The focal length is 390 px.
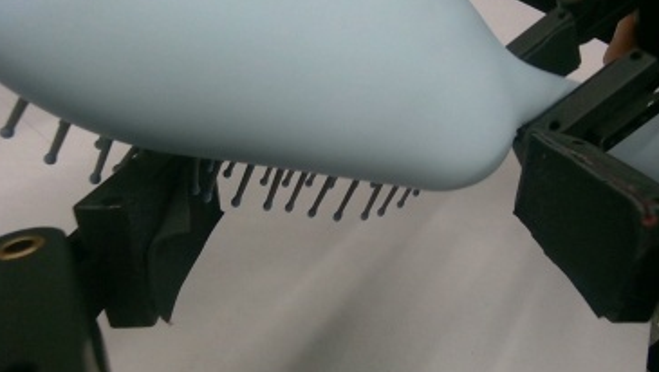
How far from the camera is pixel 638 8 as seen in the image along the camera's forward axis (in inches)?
4.85

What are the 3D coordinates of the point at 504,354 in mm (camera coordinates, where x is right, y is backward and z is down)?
(76, -167, 73)

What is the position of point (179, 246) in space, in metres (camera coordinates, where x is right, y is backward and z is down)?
(-0.032, -0.086, 0.013)

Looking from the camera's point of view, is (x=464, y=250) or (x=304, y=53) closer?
(x=304, y=53)

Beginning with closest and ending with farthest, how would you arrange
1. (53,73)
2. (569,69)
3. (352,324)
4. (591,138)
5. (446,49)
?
(53,73)
(446,49)
(591,138)
(569,69)
(352,324)

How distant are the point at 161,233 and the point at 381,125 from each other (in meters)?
0.049

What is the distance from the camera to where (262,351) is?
0.492 feet

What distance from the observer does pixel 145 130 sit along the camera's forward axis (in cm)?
7.2

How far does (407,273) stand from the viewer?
183mm

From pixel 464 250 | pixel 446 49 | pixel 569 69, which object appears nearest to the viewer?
pixel 446 49

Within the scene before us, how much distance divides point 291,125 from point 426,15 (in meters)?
0.039

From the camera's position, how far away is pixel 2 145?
0.600 ft

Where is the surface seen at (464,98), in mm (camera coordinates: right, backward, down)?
(31, -87, -20)

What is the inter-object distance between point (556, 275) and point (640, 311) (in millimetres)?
158

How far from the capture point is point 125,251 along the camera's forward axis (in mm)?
72

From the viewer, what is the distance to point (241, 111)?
72 mm

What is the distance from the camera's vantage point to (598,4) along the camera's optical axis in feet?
0.409

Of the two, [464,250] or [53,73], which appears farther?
[464,250]

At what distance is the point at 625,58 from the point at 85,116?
0.418 ft

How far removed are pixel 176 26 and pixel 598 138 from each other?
11.0 centimetres

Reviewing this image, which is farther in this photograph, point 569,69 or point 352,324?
point 352,324

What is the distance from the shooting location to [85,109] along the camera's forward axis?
0.068 m

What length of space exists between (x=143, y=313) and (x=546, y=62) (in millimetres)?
136
